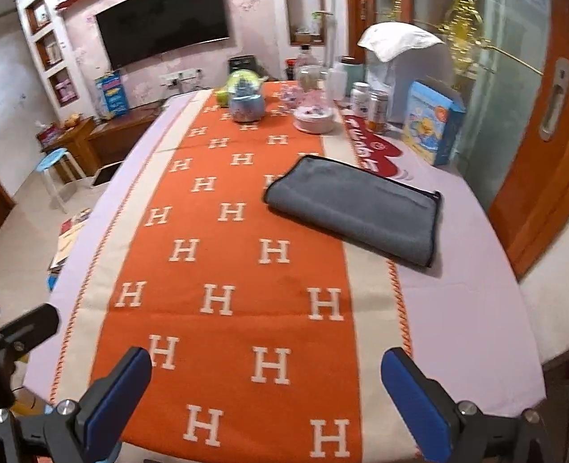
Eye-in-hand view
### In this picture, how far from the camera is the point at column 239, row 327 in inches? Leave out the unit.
13.3

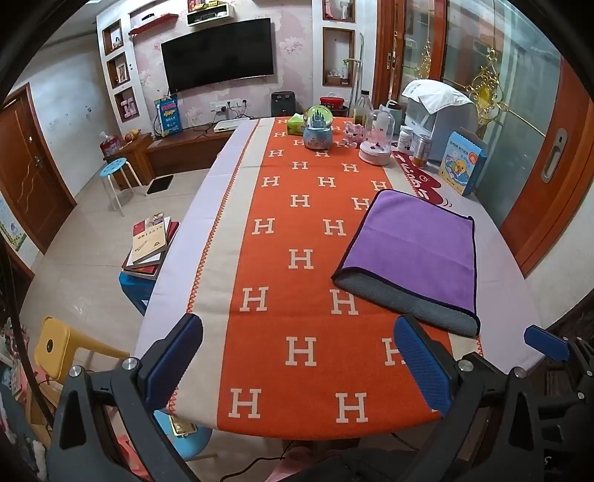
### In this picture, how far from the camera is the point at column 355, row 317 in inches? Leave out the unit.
13.9

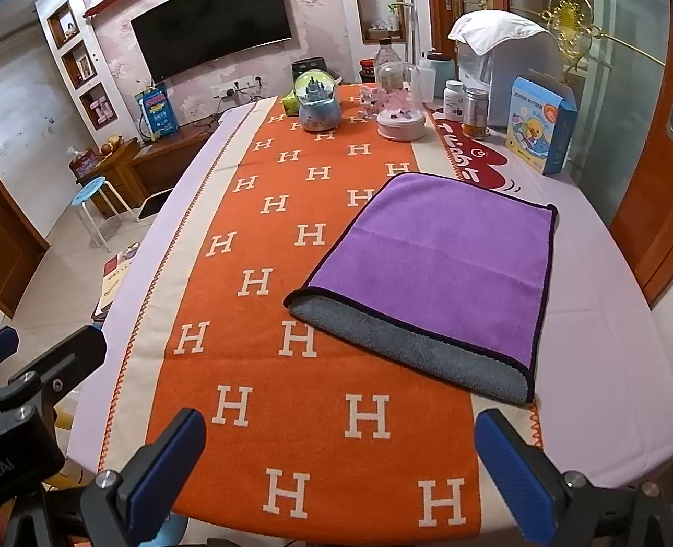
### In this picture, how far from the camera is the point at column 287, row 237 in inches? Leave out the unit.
19.0

